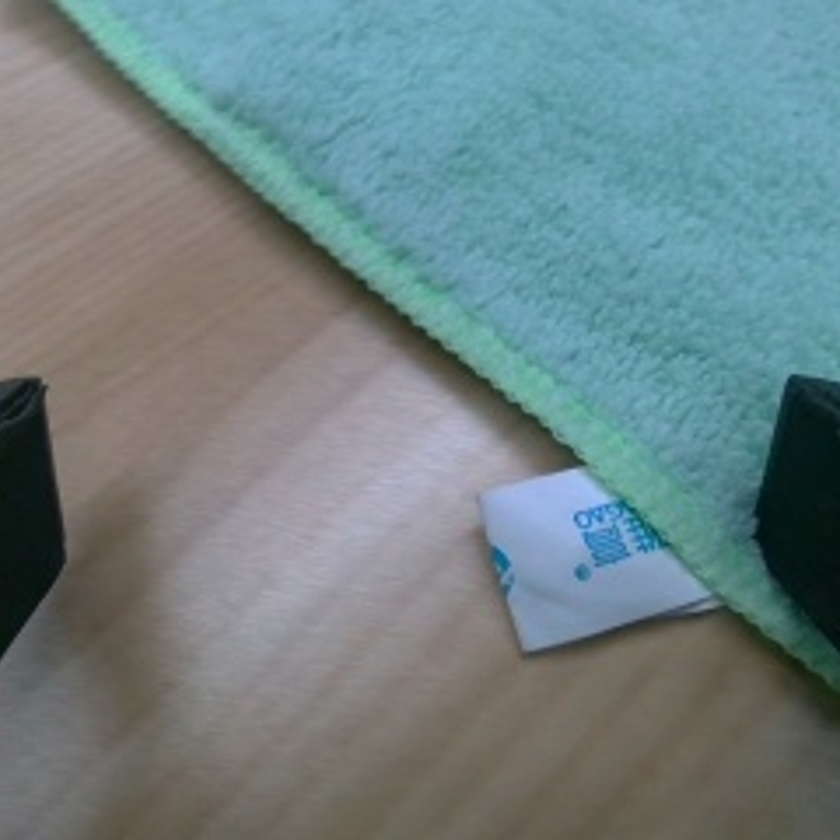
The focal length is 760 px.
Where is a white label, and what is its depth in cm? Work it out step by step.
Pixel: (582, 558)
Edge pixels: (576, 470), (615, 626)
Size in pixels = √((615 - 576)² + (626 - 470)²) = 161 px
Actual size ≈ 2.1 cm
Distance = focal length × actual size / size in pixels = 760 × 2.1 / 161 = 9.9 cm
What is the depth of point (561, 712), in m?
0.092
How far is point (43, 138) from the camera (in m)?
0.133
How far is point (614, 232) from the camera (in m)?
0.106
